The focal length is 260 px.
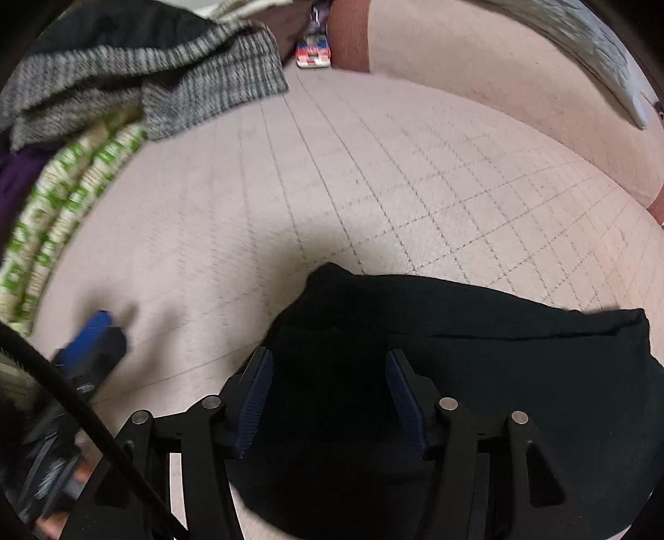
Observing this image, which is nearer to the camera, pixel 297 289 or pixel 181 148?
pixel 297 289

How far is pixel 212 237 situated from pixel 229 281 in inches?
1.85

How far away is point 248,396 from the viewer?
8.2cm

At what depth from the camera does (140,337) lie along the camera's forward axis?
16.6cm

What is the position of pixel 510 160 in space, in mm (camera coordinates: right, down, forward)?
(199, -137, 201)

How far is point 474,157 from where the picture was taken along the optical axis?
0.205m

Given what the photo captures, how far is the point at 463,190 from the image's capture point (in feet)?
0.619

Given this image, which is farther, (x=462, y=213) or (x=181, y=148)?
(x=181, y=148)

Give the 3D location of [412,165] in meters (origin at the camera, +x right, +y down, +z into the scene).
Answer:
(0.076, -0.108, 0.204)

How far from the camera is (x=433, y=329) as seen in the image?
139 mm

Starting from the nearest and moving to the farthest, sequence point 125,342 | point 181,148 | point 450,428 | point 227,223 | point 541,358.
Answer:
1. point 450,428
2. point 125,342
3. point 541,358
4. point 227,223
5. point 181,148

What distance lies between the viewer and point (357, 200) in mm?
194

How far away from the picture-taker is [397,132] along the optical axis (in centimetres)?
22.7

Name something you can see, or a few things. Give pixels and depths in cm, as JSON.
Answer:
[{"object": "pink quilted couch seat", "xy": [332, 187], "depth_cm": 20.2}, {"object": "black pants", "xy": [477, 374], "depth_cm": 12.6}]

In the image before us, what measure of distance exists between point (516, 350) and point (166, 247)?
28.9 centimetres

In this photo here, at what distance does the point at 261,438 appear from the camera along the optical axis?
12.2 cm

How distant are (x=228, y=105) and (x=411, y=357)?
389 millimetres

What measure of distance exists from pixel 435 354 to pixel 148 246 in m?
0.259
